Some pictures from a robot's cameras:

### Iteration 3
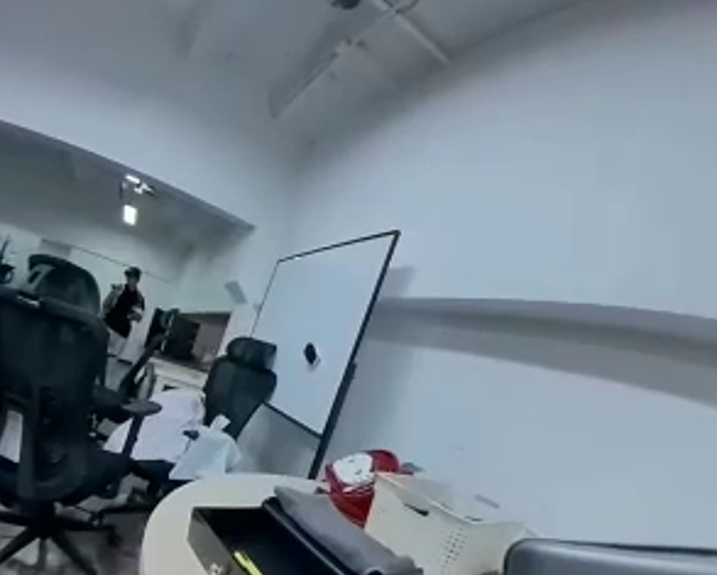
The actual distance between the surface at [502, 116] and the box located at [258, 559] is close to 179.8 cm.
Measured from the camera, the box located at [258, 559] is 40.5 cm away.
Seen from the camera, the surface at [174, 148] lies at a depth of 289.6 cm.

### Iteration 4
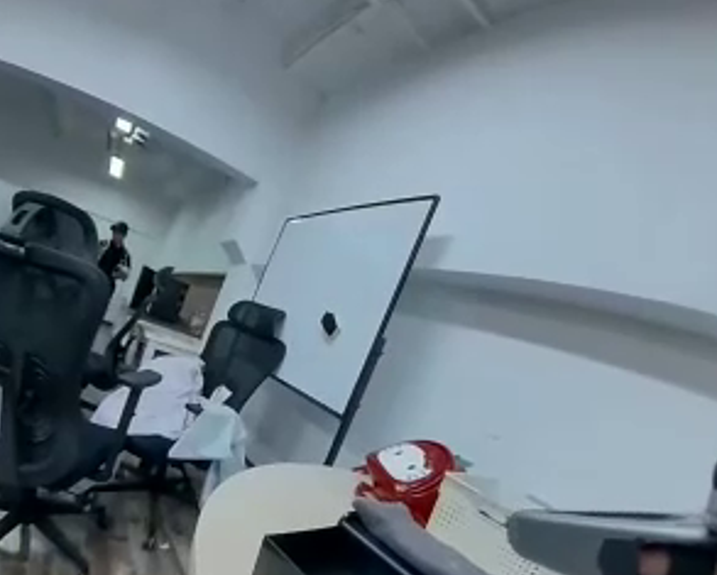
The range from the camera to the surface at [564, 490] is 86.5 cm.
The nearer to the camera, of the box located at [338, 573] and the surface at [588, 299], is the box located at [338, 573].
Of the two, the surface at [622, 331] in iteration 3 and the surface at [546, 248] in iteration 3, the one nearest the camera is the surface at [622, 331] in iteration 3.
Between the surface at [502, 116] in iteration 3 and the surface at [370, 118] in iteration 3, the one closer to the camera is the surface at [502, 116] in iteration 3.
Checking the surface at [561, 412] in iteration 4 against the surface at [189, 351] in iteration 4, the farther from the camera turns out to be the surface at [189, 351] in iteration 4.
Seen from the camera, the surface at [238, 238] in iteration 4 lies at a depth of 280.8 cm.
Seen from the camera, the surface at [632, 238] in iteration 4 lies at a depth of 96.8 cm.
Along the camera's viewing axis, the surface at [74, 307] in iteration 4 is 76.2 cm out.
